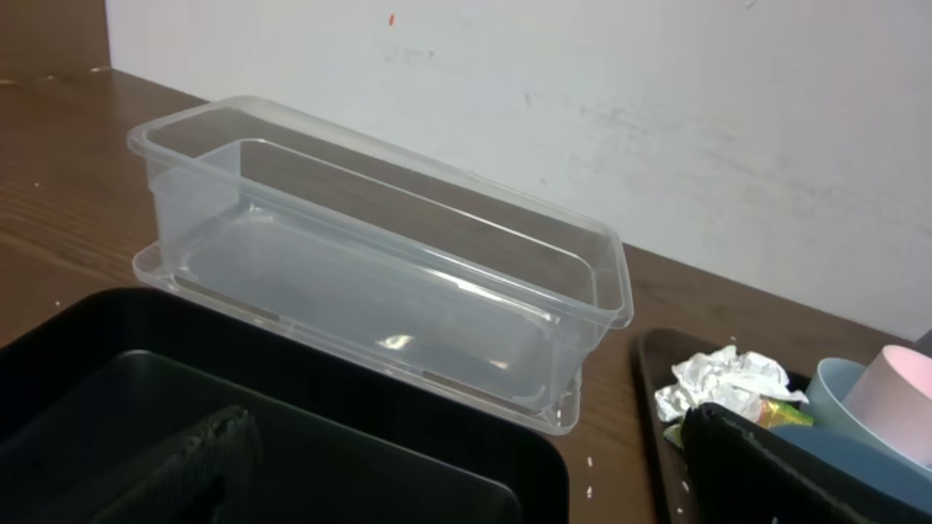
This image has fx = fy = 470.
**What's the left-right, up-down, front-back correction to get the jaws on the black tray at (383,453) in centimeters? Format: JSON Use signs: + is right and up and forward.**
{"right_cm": -4.8, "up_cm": -14.4, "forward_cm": 12.4}

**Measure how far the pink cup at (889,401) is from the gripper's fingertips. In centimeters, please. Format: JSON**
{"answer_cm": 40.6}

